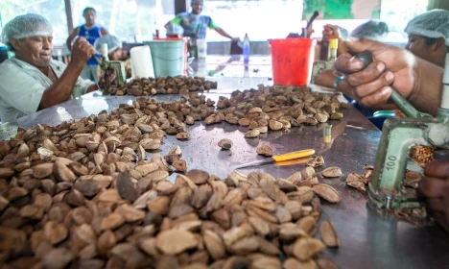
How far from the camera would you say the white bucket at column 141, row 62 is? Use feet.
It's 8.4 feet away.
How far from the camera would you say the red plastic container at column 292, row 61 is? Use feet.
It's 7.6 feet away.
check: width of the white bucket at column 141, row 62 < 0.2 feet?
No
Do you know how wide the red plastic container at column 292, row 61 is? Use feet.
I'd put it at 0.8 feet.
